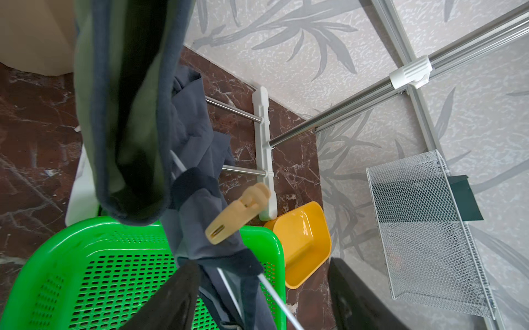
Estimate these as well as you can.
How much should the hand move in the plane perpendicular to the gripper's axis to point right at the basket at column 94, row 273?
Left: 0.252 m and down: 0.173 m.
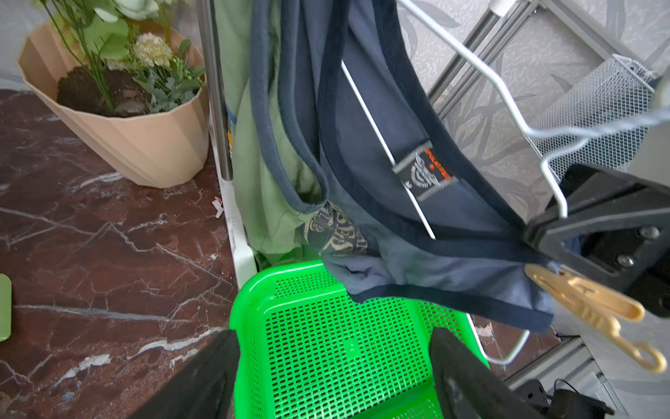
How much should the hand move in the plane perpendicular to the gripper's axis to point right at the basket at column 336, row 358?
Right: 0.005 m and down: 0.301 m.
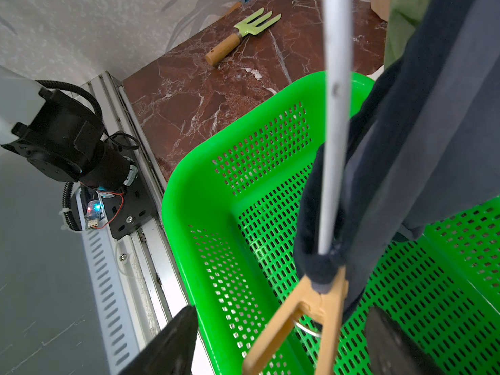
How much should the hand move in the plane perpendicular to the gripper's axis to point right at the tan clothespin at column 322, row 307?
Right: 0.016 m and up: 0.008 m.
